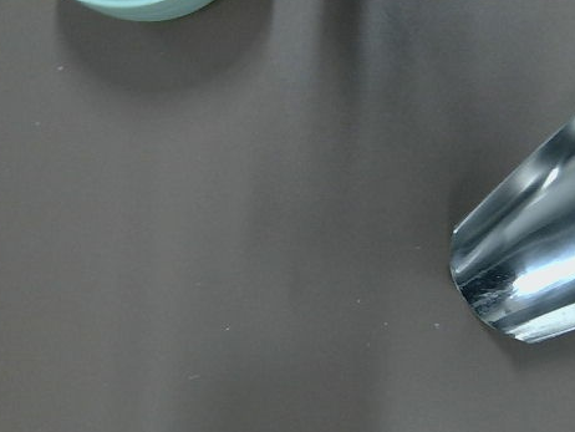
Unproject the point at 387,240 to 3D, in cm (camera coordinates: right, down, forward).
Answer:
(5.5, 1.4, 31.3)

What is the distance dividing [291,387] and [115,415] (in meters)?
0.102

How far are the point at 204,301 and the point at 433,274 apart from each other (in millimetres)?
128

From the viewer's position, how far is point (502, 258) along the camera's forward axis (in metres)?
0.289

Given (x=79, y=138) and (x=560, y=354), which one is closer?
(x=560, y=354)

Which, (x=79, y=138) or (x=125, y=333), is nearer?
(x=125, y=333)

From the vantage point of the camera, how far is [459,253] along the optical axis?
30.1 centimetres

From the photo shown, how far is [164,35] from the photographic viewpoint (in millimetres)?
352

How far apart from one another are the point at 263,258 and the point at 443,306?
103 mm

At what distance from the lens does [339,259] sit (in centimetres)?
31.6

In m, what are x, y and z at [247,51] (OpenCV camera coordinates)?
(-0.023, -0.096, 0.342)

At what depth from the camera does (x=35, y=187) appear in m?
0.352

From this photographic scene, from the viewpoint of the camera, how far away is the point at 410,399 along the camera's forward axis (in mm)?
300

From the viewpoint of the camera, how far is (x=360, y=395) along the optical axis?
0.998ft

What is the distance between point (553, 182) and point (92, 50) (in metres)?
0.274

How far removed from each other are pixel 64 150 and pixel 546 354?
0.297 m

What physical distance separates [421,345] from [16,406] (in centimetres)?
23.3

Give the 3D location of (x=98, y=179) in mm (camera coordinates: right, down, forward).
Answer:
(-110, -21, 346)

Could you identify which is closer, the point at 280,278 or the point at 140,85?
the point at 280,278

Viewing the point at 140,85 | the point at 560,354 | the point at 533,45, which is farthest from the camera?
the point at 140,85

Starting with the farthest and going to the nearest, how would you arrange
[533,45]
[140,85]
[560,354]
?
[140,85] > [533,45] > [560,354]

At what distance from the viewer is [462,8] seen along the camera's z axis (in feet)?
1.065

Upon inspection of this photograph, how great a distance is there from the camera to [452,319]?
0.302 m
